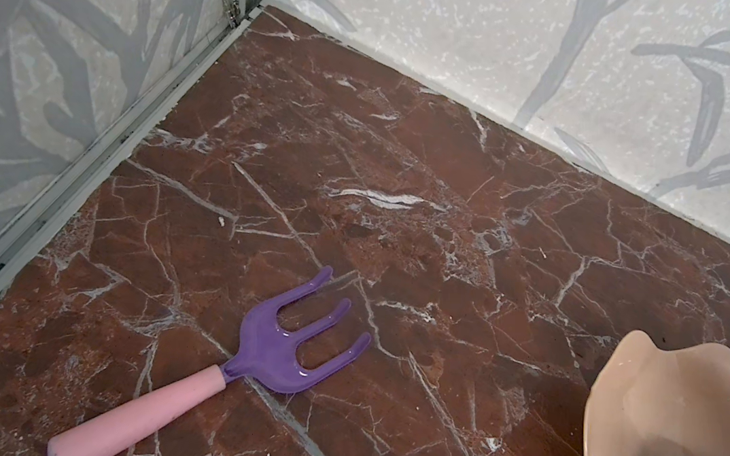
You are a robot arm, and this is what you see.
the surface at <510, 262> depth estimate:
45.9cm
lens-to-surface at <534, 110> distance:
58.8cm
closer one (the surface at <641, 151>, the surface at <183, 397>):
the surface at <183, 397>
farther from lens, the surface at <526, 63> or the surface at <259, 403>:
the surface at <526, 63>
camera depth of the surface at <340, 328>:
37.0cm
